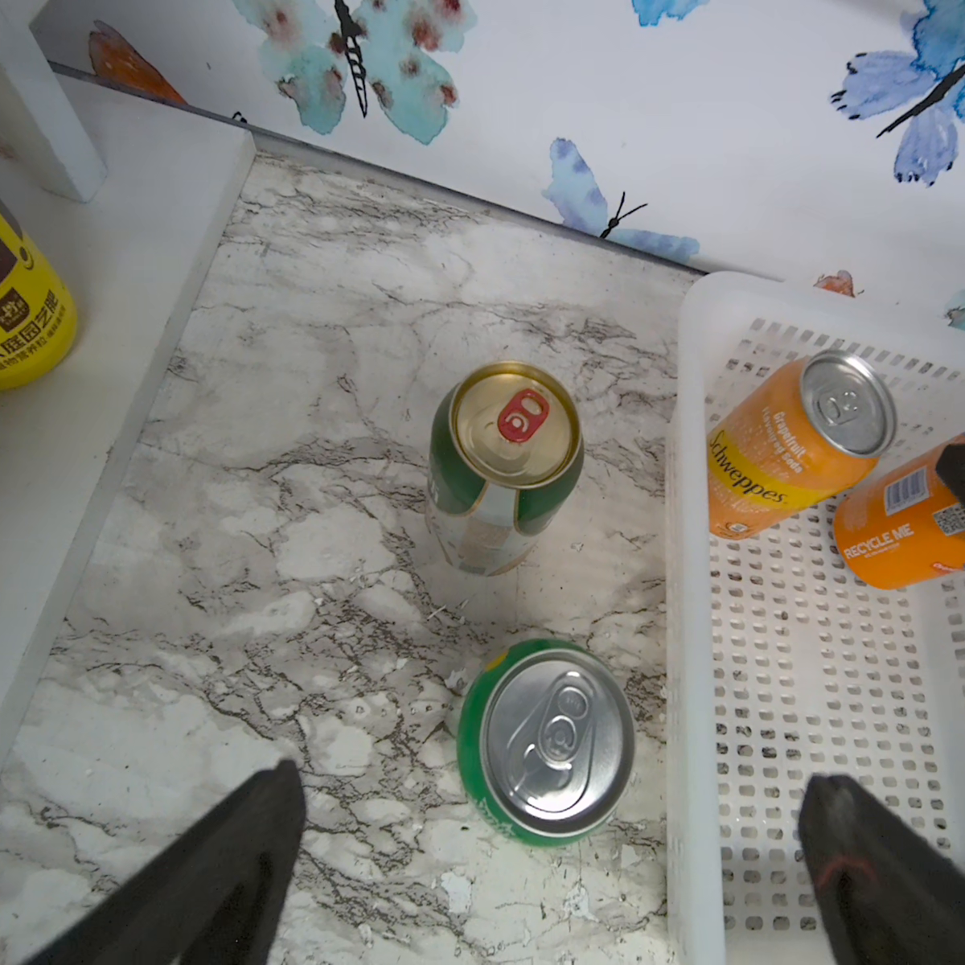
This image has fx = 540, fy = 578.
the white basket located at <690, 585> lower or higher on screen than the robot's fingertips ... higher
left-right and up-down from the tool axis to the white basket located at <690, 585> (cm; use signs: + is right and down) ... +5.7, +4.3
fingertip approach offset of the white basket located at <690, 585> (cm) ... 11.8
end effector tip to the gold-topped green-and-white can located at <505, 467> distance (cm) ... 12.9
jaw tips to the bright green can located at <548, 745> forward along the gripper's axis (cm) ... 6.1
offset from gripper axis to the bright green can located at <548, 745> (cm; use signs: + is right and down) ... -0.1, +6.1
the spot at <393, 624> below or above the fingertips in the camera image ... above
